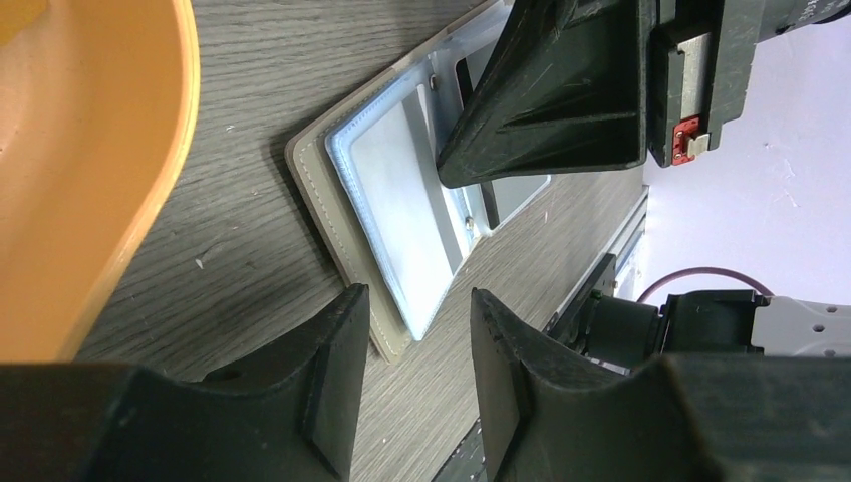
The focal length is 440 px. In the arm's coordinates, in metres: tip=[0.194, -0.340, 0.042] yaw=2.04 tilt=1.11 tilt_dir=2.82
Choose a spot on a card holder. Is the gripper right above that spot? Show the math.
Card holder: pixel (396, 216)
Going straight down, the gripper lands at: (365, 284)
Gap right in the picture ≈ 0.011 m
Gap up in the picture ≈ 0.025 m
Picture right, in the arm's axes = (cos(yaw), sin(yaw)) = (cos(2.04), sin(2.04)) = (-0.452, 0.892)
Picture up, in the arm's axes = (-sin(yaw), cos(yaw)) = (-0.892, -0.452)
Move = gap right × picture right + gap up × picture up = 0.011 × (-0.452, 0.892) + 0.025 × (-0.892, -0.452) = (-0.027, -0.001) m
Goal = tip + move = (0.194, -0.340) + (-0.027, -0.001) = (0.167, -0.341) m
Distance to move = √((-0.027)² + (-0.001)²) = 0.027 m
Lined up (within 0.02 m)? 0.027 ≥ 0.02, so no
